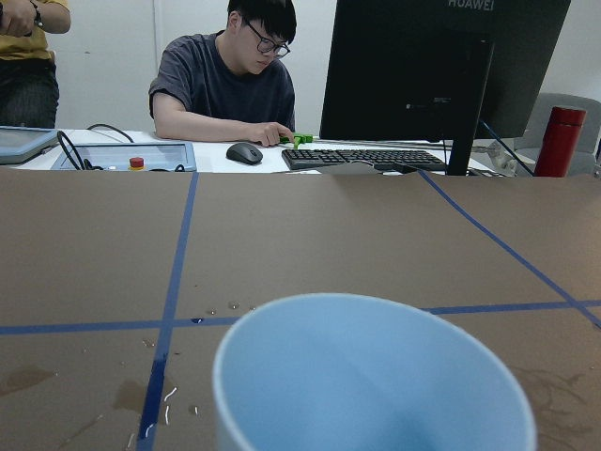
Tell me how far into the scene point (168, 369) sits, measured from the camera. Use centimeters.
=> It's roughly 32 cm from the lens.
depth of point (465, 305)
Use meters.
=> Somewhere near 0.42 m.
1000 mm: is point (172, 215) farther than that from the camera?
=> No.
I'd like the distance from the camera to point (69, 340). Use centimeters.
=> The depth is 34 cm.
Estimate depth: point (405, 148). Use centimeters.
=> It's roughly 130 cm from the lens.
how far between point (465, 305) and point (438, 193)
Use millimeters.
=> It's about 324 mm.
